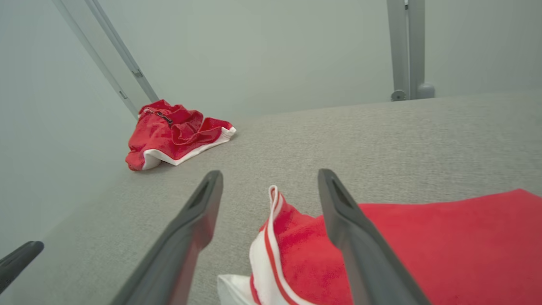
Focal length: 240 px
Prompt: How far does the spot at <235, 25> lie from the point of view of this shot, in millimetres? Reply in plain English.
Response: In this image, the depth of the spot at <235, 25> is roughly 735 mm.

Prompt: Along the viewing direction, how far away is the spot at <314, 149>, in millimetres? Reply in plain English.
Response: The camera sees the spot at <314, 149> at a depth of 331 mm.

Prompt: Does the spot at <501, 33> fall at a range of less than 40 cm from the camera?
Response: Nope

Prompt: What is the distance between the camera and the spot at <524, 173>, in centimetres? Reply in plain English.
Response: The camera is separated from the spot at <524, 173> by 20.3 cm.

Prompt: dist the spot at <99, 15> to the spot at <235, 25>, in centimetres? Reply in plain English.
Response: The distance from the spot at <99, 15> to the spot at <235, 25> is 57.2 cm.

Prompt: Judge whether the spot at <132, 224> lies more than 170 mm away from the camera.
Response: Yep

